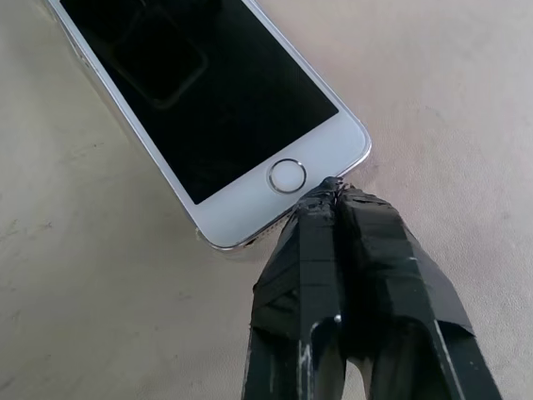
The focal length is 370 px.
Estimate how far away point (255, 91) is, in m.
0.117
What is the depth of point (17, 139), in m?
0.118
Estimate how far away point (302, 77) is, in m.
0.119
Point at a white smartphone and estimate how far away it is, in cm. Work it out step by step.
Pixel: (236, 119)
Endpoints: (125, 116), (267, 19)
Apparent span = √((267 - 125)² + (116 - 19)²) = 172 px
Physical span ≈ 5.6 cm
Distance from the camera = focal length · physical span / apparent span = 370 · 5.6 / 172 = 12.0 cm
